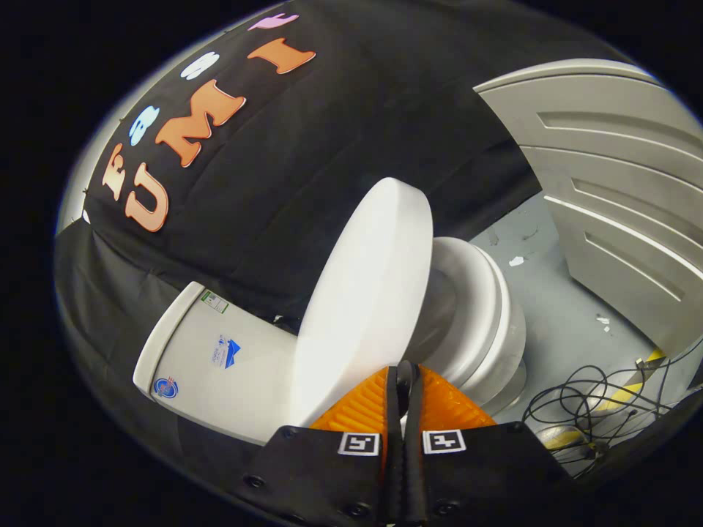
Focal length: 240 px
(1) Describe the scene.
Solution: A fisheye view shows a white toilet with its lid partly raised, in front of a dark curtain with colourful letters on it. A grey panelled piece stands on the right, with tangled black cables on the floor below it. Orange and black gripper fingers reach in from the bottom edge.
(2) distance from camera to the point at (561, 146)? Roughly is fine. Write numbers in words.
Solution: eight inches
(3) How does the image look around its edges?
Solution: Dark, with fisheye distortion.
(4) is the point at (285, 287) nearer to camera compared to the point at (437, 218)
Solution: nope
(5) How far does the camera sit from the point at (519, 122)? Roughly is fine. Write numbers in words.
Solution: nine inches
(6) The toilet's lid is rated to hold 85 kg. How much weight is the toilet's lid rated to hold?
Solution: The toilet's lid is rated to hold 85 kg.
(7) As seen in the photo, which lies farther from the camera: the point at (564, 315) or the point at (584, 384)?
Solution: the point at (564, 315)
